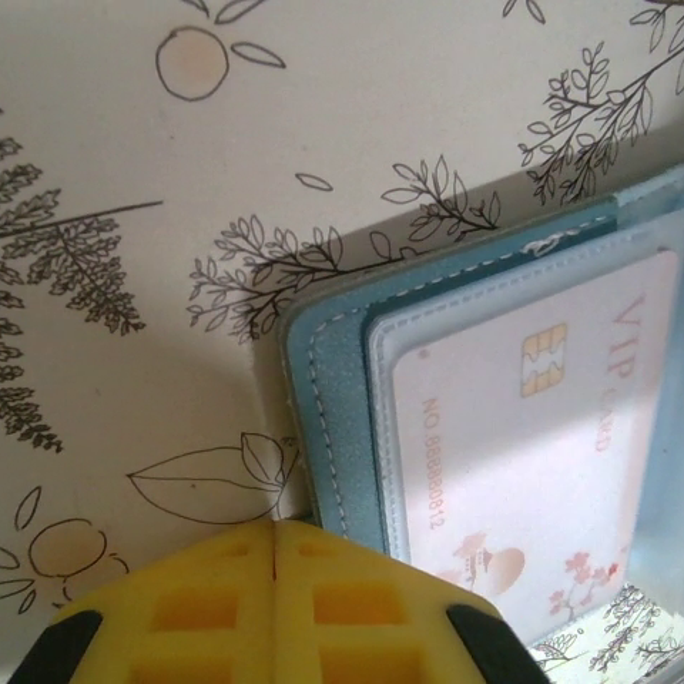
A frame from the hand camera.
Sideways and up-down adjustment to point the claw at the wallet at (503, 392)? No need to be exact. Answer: right by 0.04 metres, then up by 0.02 metres
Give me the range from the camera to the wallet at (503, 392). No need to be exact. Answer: 0.09 metres
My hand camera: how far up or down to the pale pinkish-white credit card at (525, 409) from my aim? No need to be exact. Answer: up by 0.02 metres
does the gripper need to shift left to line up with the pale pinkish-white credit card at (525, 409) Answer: no
